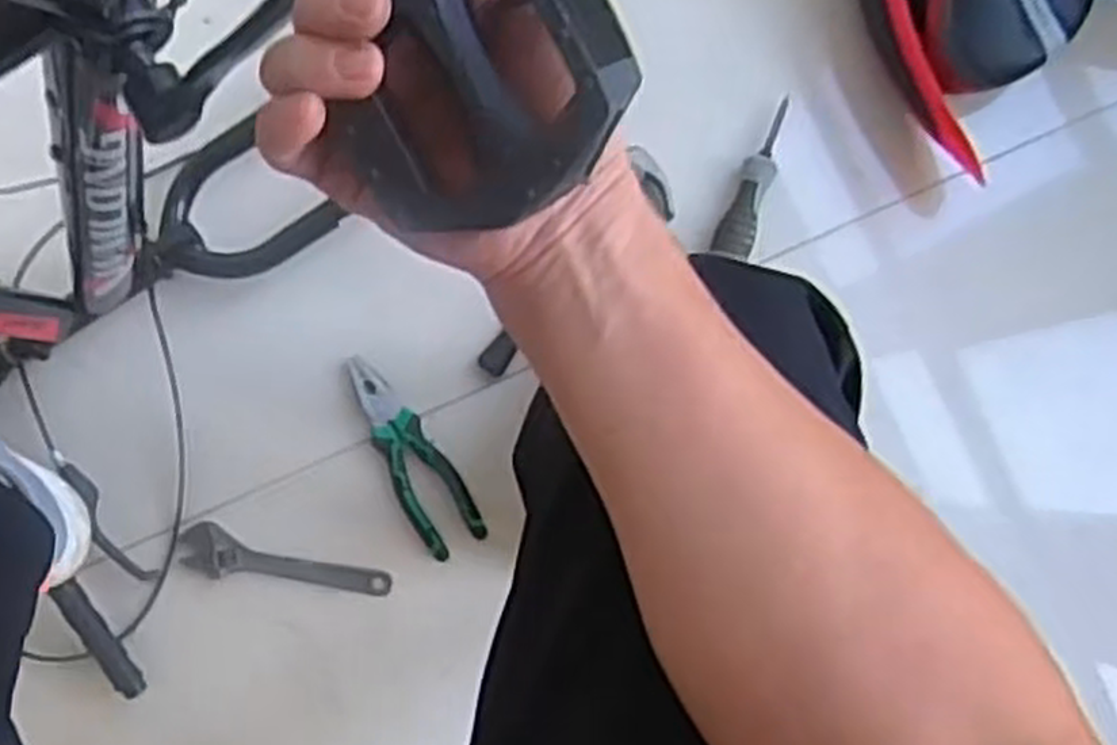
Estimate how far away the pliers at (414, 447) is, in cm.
93.2
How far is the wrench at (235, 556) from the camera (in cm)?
94.8
